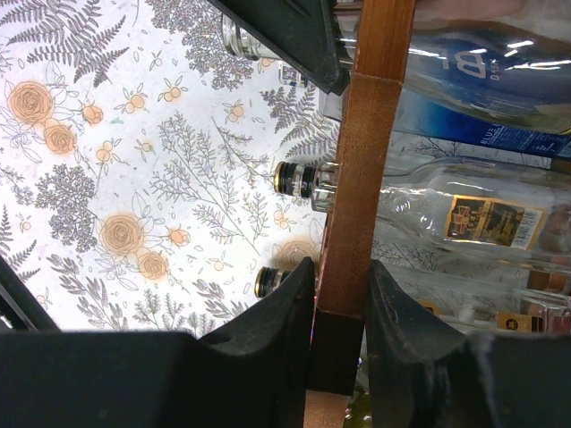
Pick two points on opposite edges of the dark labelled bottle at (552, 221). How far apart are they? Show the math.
Actual size ≈ 6.5 cm
Edge pixels: (544, 270), (561, 173)
Size in the image = sqrt((561 - 544)^2 + (270 - 173)^2) = 98 px
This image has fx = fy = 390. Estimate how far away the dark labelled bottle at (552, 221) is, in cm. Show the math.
Distance from the camera = focal length * actual size / size in the image = 390 * 6.5 / 98 = 25.9 cm
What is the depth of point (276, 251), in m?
0.381
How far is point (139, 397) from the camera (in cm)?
3.1
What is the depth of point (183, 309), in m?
0.384
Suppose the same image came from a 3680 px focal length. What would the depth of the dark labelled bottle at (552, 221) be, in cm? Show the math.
Distance from the camera = focal length * actual size / size in the image = 3680 * 6.5 / 98 = 244.1 cm
